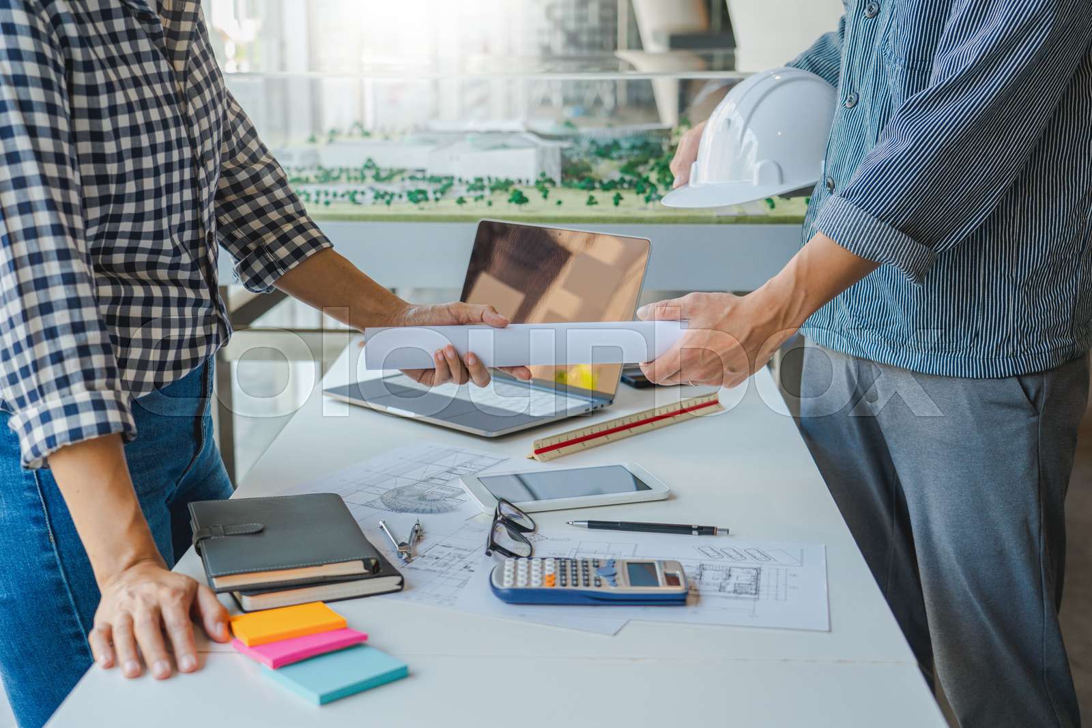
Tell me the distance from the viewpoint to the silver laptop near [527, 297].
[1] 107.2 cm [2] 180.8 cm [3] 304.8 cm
[2]

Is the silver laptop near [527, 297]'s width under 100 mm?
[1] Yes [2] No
[2]

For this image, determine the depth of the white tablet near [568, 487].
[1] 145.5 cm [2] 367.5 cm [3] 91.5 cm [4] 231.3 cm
[1]

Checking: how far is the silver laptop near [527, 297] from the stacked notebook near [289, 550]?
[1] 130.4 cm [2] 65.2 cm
[2]

